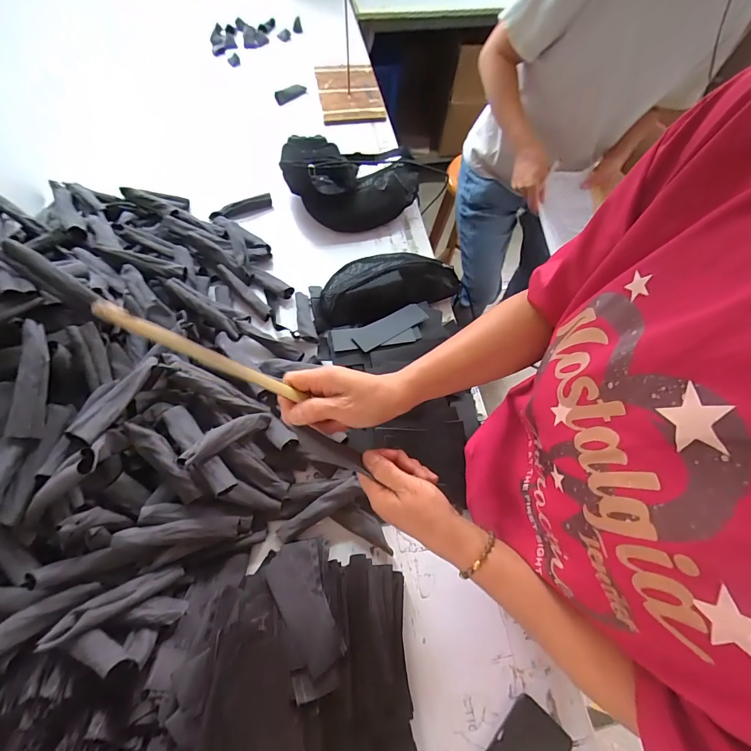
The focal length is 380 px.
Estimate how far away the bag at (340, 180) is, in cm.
90.1
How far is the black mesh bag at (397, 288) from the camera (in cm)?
78.9
